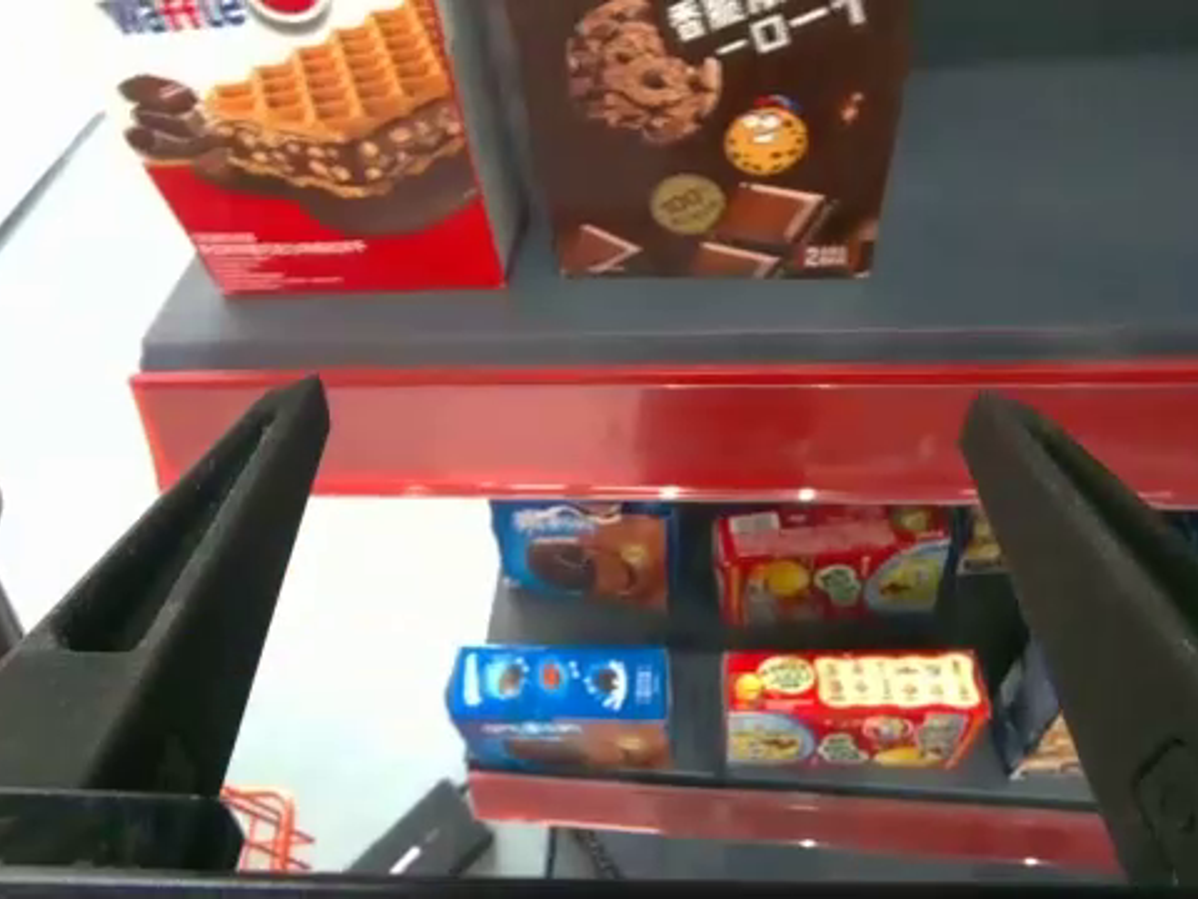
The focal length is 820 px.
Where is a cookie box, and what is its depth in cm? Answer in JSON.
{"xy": [555, 707], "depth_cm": 48.0}
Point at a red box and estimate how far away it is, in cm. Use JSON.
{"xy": [819, 563], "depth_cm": 52.0}
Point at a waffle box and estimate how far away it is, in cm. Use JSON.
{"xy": [310, 116], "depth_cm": 20.5}
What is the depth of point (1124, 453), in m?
0.211
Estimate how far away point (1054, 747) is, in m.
0.456
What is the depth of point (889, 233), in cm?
23.6
